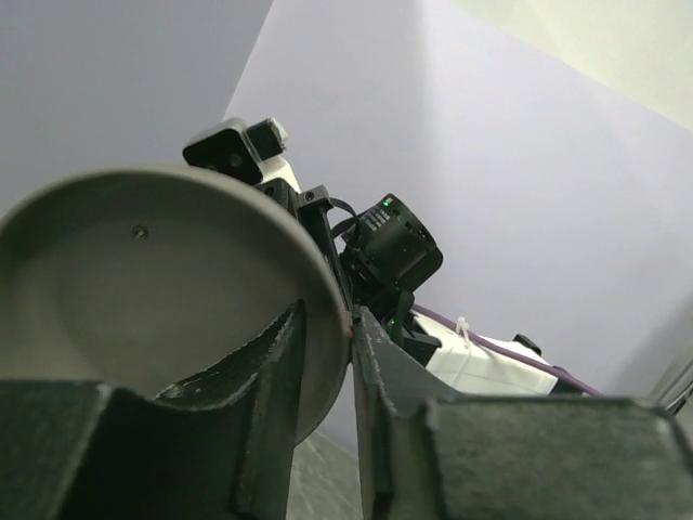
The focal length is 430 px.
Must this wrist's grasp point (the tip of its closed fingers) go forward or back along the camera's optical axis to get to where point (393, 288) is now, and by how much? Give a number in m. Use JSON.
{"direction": "forward", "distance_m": 0.188}

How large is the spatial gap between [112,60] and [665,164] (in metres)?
0.934

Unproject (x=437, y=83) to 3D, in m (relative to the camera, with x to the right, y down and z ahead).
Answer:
(0.178, -0.342, 0.808)

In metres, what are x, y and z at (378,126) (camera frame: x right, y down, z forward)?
(0.066, -0.270, 0.839)

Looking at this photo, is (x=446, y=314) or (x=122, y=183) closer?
(x=122, y=183)

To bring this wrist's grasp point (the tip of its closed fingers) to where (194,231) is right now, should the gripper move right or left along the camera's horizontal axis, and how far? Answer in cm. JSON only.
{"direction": "left", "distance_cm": 4.4}

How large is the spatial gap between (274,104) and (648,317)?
33.44 inches

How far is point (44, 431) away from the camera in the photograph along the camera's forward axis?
3.4 centimetres

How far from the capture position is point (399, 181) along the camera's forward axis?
849 millimetres

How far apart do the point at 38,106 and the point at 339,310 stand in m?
0.590

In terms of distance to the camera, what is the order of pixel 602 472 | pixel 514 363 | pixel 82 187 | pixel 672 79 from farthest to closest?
1. pixel 672 79
2. pixel 514 363
3. pixel 82 187
4. pixel 602 472

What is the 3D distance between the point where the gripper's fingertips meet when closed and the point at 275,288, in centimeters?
2.0

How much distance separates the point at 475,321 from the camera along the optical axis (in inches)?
34.07

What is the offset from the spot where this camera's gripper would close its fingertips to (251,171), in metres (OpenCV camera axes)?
(-0.056, -0.078, 0.132)

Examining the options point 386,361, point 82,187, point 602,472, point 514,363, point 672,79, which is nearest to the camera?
point 602,472

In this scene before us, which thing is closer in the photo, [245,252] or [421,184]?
[245,252]

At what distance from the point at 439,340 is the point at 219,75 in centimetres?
70.3

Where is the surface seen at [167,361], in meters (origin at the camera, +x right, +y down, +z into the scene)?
(-0.067, 0.037, 0.158)

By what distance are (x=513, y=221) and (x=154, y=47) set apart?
695 mm

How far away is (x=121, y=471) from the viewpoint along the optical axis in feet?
0.126

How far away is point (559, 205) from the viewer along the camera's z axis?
805 millimetres

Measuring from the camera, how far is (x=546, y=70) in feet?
2.539

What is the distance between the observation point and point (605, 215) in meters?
0.793

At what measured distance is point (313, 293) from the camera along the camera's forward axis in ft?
0.474

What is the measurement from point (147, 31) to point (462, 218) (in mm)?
623

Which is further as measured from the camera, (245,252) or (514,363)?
(514,363)

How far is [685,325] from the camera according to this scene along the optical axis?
79.6 centimetres
